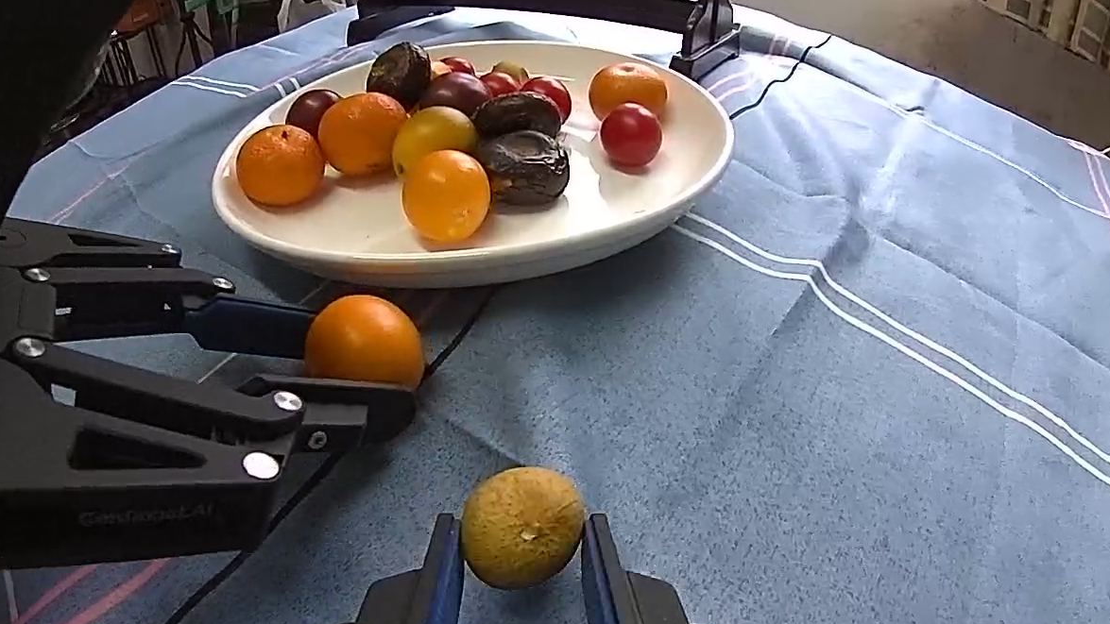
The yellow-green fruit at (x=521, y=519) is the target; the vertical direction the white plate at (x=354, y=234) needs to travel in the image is down.
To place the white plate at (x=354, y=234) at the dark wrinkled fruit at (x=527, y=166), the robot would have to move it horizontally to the right in the image.
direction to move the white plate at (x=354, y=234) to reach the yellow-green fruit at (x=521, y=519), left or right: right
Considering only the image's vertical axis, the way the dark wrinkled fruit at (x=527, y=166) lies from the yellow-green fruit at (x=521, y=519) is up.
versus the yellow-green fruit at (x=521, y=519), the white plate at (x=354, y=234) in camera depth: farther
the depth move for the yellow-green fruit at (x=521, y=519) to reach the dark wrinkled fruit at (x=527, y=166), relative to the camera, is farther
